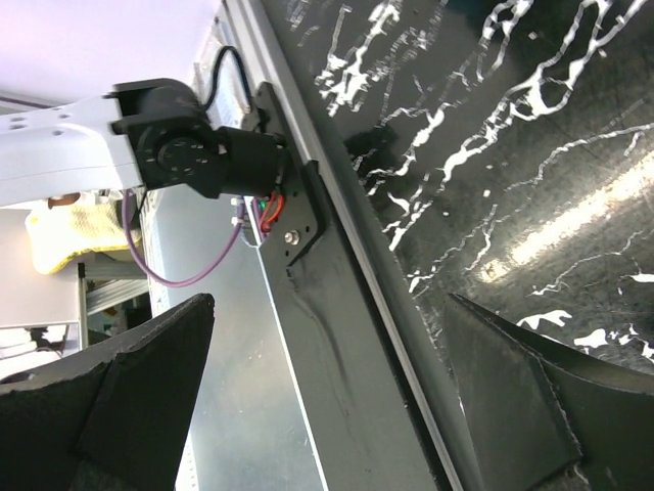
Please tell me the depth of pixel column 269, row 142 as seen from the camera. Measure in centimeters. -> about 37.7 cm
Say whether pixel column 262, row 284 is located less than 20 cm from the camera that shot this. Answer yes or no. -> no
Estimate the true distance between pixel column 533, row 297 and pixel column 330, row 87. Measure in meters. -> about 0.246 m
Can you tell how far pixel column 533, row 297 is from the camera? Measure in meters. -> about 0.209 m
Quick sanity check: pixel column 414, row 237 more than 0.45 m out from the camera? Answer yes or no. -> no
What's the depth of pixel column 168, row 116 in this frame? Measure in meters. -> about 0.302 m
